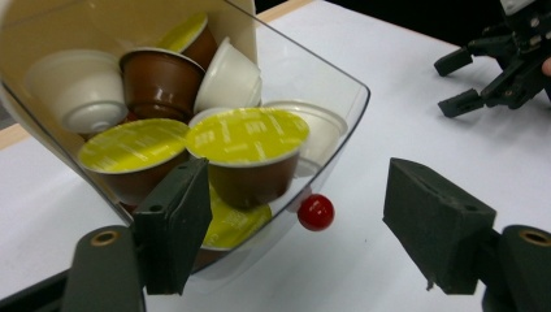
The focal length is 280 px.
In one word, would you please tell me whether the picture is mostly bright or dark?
Bright
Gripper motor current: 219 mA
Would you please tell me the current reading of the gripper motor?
The gripper motor current is 219 mA.
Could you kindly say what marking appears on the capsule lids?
Pale printed lettering
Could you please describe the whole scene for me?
A clear-sided container holding brown and white capsules, some with yellow-green lids, sits tilted over a white tabletop. A shiny red ball-like object is near the container's edge, and dark gripper fingers reach in from the bottom of the view. Another black gripper-like device is visible at the upper right.
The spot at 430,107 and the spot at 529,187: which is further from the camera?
spot at 430,107
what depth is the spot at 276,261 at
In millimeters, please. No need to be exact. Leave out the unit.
235
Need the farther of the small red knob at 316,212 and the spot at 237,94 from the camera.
spot at 237,94
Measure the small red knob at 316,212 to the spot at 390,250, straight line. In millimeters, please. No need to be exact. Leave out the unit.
149
